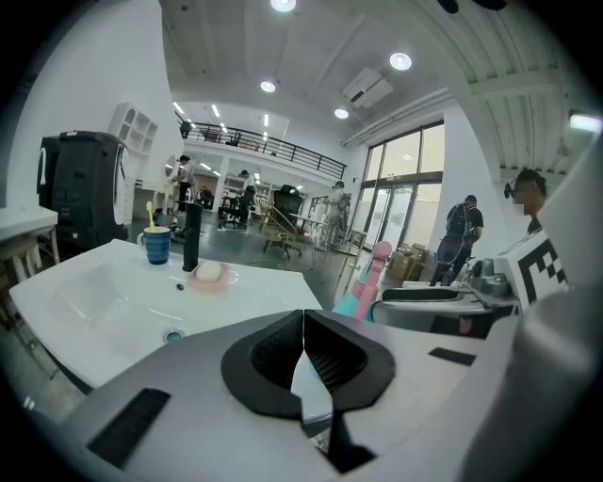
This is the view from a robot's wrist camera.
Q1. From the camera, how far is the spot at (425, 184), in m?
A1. Approximately 2.986 m

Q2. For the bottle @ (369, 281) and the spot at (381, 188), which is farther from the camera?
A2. The spot at (381, 188)

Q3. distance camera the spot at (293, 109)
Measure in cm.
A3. Approximately 439.4 cm

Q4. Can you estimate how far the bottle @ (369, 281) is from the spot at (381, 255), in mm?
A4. Approximately 26 mm

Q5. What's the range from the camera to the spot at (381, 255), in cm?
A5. Approximately 11.4 cm

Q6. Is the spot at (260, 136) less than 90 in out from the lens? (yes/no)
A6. No

